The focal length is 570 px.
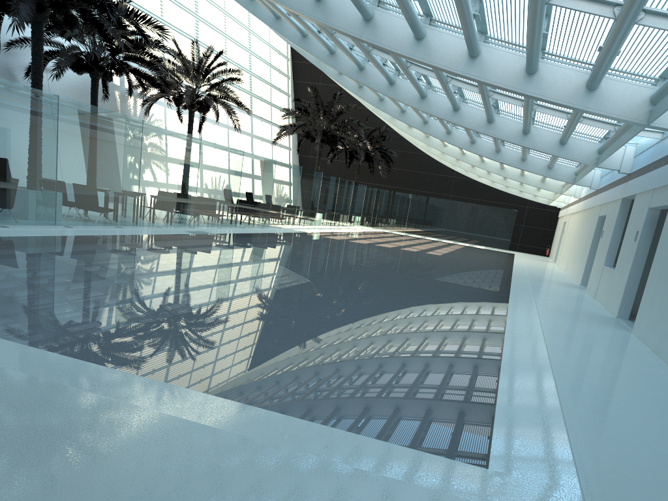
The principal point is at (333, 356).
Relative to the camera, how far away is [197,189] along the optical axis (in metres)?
17.4

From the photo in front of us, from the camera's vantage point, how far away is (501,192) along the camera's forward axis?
38.2 metres

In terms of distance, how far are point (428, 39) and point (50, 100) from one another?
25.0 ft

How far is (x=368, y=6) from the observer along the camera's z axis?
9.25 m

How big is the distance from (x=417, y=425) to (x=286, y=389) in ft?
3.55

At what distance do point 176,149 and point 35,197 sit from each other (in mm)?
5216

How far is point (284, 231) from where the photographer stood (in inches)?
893

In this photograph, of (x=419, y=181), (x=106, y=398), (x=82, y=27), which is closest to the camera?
(x=106, y=398)

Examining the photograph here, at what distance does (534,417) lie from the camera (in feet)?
15.7

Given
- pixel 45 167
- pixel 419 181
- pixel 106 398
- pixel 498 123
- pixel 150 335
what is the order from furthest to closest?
pixel 419 181, pixel 498 123, pixel 45 167, pixel 150 335, pixel 106 398

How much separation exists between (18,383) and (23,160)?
9464 mm

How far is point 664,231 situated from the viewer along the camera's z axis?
967cm

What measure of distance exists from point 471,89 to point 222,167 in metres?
9.14

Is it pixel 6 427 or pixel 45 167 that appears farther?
pixel 45 167

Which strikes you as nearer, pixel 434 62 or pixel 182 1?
pixel 434 62

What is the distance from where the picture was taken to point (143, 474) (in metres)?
2.84

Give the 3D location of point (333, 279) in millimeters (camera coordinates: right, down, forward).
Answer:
(-19, -1517, 11234)

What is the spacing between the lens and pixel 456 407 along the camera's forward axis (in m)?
4.76

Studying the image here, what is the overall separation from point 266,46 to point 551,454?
38829 mm

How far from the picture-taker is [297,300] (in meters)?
8.43

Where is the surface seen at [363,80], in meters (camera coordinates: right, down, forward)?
(0.82, -7.58, 15.63)

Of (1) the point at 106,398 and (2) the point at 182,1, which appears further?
(2) the point at 182,1

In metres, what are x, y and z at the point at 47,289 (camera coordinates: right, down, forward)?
(-3.32, -0.77, 6.59)
